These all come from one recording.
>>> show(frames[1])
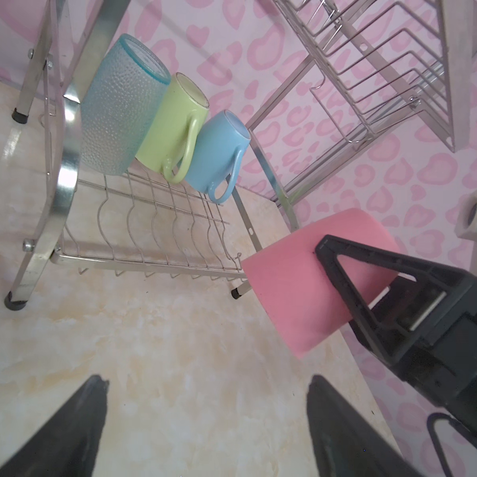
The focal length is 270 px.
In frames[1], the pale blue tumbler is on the left.
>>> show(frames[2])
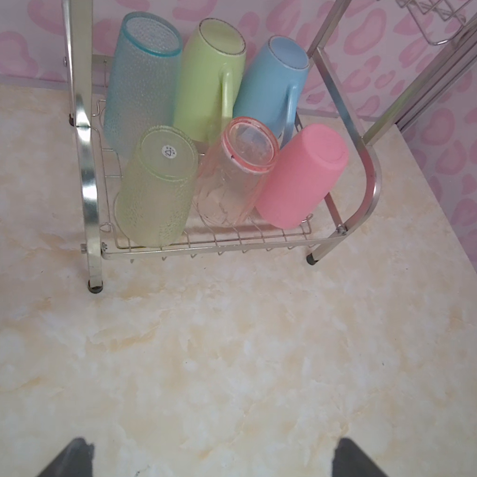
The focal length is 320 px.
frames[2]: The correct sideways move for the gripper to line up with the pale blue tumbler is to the left.
